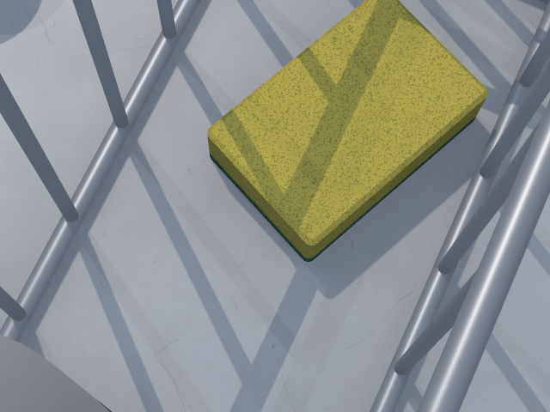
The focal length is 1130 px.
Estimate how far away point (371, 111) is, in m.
0.474
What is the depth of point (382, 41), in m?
0.482
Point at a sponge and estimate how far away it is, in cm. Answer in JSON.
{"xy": [345, 124], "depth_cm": 47.2}
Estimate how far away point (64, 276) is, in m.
0.485
